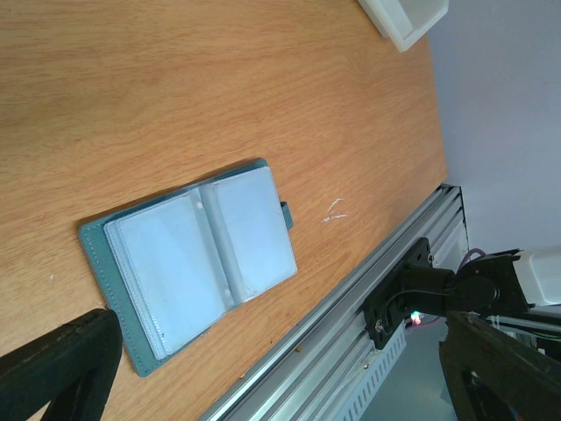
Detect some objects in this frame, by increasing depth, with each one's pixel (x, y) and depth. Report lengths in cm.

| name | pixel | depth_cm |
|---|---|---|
| teal notebook cover | [93, 236] | 19.6 |
| white plastic tray | [404, 22] | 41.2 |

